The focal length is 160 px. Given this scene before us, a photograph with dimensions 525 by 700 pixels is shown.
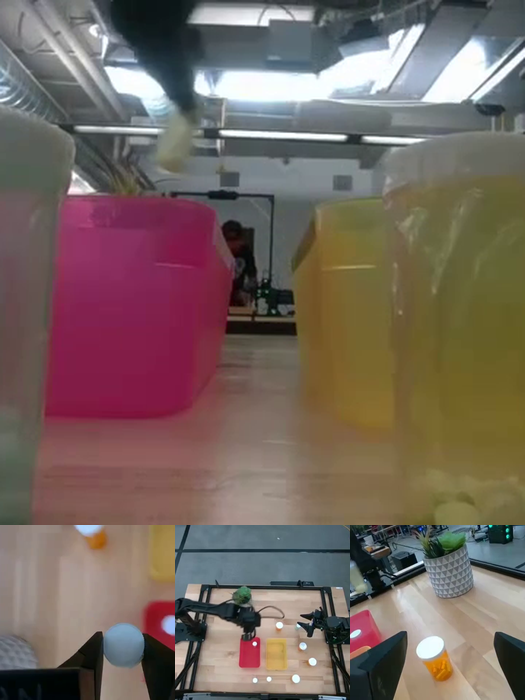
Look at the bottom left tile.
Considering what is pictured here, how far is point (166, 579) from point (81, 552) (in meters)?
0.168

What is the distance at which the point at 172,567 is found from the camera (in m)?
0.263

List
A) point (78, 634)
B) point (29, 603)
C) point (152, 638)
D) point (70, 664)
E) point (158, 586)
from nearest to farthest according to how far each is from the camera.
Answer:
point (70, 664) → point (152, 638) → point (158, 586) → point (78, 634) → point (29, 603)

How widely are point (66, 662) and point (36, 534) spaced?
335 mm

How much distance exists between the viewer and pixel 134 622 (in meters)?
0.280

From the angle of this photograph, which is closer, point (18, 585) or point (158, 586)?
point (158, 586)

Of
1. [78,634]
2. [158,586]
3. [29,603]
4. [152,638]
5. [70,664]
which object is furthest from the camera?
[29,603]

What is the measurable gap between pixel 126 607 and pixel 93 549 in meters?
0.128

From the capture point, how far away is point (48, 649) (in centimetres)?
32.1

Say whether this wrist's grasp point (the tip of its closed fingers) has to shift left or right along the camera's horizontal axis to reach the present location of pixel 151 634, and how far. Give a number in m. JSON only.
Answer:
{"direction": "right", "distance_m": 0.089}

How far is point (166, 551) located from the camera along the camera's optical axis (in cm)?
26.7

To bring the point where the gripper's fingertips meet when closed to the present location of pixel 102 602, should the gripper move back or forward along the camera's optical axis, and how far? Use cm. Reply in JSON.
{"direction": "forward", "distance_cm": 19.0}

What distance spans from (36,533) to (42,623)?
0.601ft

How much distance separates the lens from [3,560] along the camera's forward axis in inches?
13.88

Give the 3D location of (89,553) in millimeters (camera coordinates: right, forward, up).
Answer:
(4, 306, 114)

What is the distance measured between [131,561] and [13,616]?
257 mm

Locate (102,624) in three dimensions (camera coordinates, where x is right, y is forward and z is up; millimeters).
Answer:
(30, 295, -22)

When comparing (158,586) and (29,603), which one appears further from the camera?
(29,603)

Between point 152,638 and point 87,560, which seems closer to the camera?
point 152,638

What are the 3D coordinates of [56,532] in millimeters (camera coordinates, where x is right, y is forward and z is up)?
(-60, 325, 159)

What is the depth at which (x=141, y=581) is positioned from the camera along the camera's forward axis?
279mm

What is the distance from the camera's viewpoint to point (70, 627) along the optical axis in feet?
1.019

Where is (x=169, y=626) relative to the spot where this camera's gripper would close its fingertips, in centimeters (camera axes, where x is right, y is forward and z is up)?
(8.9, 9.9, 0.0)

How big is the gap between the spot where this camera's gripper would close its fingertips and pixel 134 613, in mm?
185

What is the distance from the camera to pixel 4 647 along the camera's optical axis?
0.284 meters

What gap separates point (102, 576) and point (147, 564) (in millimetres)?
88

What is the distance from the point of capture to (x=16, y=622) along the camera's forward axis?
340 mm
